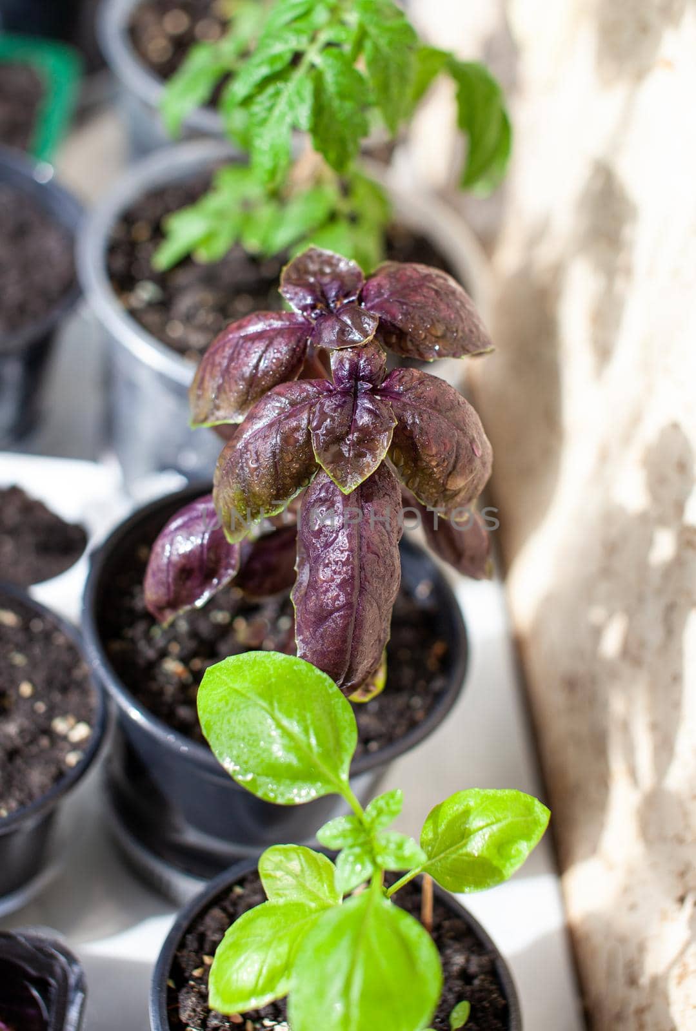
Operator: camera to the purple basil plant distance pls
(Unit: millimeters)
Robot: 378 millimeters
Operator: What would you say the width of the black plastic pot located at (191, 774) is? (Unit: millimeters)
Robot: 110 millimeters
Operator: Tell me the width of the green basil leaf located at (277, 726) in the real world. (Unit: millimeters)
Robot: 33 millimeters
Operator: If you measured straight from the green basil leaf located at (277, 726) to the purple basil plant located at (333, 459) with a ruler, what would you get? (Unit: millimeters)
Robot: 66 millimeters
